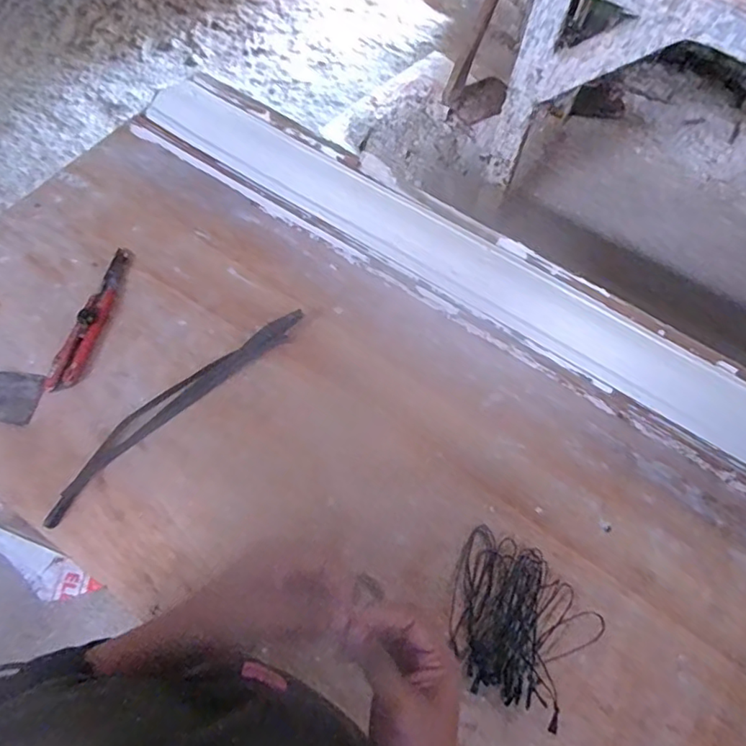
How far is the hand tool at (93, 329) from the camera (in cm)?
65.1
